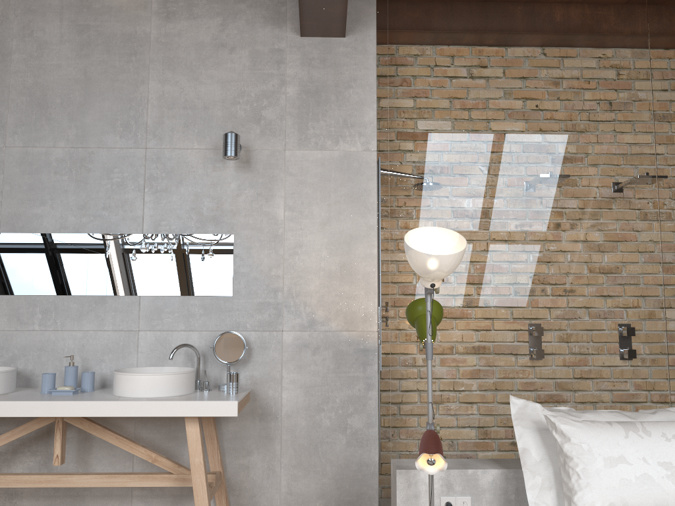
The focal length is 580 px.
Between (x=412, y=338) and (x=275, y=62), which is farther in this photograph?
(x=275, y=62)

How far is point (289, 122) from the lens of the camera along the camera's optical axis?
145 inches

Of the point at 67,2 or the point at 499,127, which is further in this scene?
the point at 67,2

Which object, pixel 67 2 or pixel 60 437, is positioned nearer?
pixel 60 437

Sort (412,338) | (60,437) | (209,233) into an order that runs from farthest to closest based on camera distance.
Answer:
(209,233), (60,437), (412,338)

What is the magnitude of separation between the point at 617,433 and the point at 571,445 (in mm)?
201

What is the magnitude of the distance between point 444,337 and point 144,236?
6.26ft

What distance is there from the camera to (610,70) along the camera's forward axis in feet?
10.2

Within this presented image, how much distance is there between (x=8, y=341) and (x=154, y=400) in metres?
1.21

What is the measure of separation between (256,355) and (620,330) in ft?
6.62

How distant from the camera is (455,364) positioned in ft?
9.60

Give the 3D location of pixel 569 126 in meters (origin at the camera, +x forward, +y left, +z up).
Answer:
(3.08, -1.22, 0.67)

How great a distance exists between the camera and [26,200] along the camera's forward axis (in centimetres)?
359

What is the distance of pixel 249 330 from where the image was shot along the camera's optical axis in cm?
354

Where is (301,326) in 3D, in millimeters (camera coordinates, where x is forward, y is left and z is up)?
(3553, 218, -447)

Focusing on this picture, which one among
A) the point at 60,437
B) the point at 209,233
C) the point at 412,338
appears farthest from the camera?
the point at 209,233

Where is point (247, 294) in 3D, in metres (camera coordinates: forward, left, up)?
(3.56, 0.55, -0.25)

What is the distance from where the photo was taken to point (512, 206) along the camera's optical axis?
302 cm

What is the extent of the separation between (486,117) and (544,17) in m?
0.65

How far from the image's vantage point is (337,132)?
3695 mm

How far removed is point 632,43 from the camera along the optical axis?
10.3ft

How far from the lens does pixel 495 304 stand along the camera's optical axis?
9.73ft

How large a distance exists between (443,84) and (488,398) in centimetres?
164
